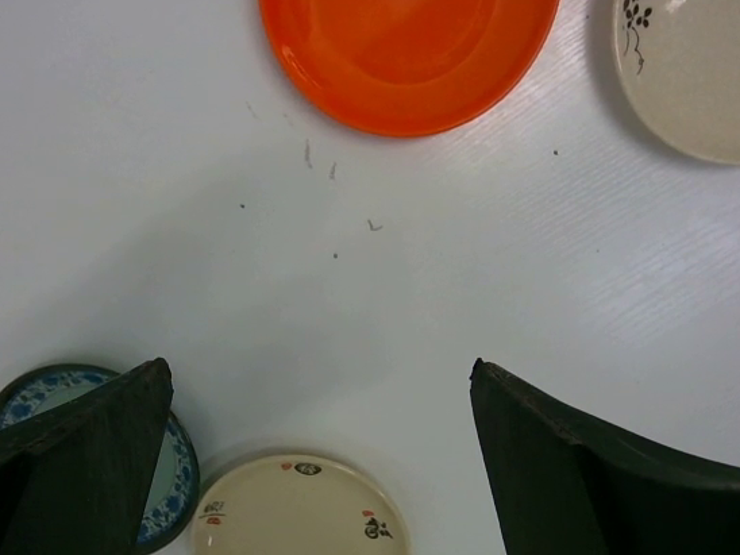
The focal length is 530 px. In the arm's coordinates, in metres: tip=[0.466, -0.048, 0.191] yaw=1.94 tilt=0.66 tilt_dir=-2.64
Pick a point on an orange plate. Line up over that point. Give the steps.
Orange plate: at (396, 57)
Where the gripper would land: (358, 273)
Error right in the image ≈ 0.021 m
Error up in the image ≈ 0.120 m
Image right, in the arm's axes = (cos(yaw), sin(yaw)) = (cos(1.94), sin(1.94)) = (-0.361, 0.933)
Image up, in the arm's axes = (-sin(yaw), cos(yaw)) = (-0.933, -0.361)
Move = error right × image right + error up × image up = 0.021 × (-0.361, 0.933) + 0.120 × (-0.933, -0.361) = (-0.120, -0.024) m
Target = tip + move = (0.466, -0.048) + (-0.120, -0.024) = (0.346, -0.072) m
Length of the move = √((-0.120)² + (-0.024)²) = 0.122 m
Lined up to begin with (within 0.02 m)? 0.122 ≥ 0.02, so no
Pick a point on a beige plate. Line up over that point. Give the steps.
Beige plate: at (303, 543)
Where the gripper would land: (358, 273)
Error right in the image ≈ -0.040 m
Error up in the image ≈ -0.197 m
Image right, in the arm's axes = (cos(yaw), sin(yaw)) = (cos(1.94), sin(1.94)) = (-0.361, 0.933)
Image up, in the arm's axes = (-sin(yaw), cos(yaw)) = (-0.933, -0.361)
Move = error right × image right + error up × image up = -0.040 × (-0.361, 0.933) + (-0.197) × (-0.933, -0.361) = (0.198, 0.034) m
Target = tip + move = (0.466, -0.048) + (0.198, 0.034) = (0.664, -0.014) m
Length of the move = √(0.198² + 0.034²) = 0.201 m
Lined up to begin with (within 0.02 m)? 0.201 ≥ 0.02, so no
